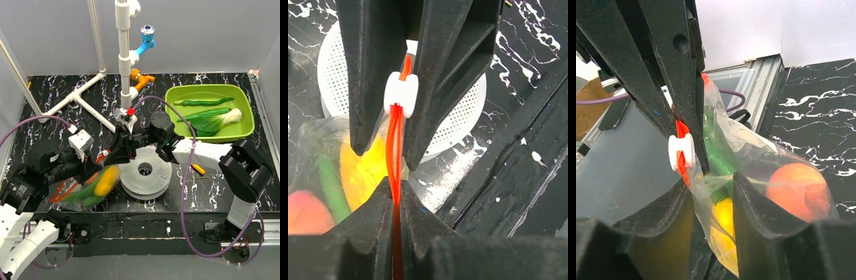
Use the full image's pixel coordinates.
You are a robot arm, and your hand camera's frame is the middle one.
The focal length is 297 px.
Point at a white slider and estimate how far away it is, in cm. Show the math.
Pixel: (401, 94)
Endpoints: (384, 90), (416, 97)
Size in pixels = √((416 - 384)² + (97 - 90)²) = 33 px
Physical size ≈ 1.3 cm
Distance = focal length × physical size / size in pixels = 297 × 1.3 / 33 = 11.7 cm
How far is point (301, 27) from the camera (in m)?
0.400
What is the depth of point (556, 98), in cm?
46.1
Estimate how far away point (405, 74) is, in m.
0.122
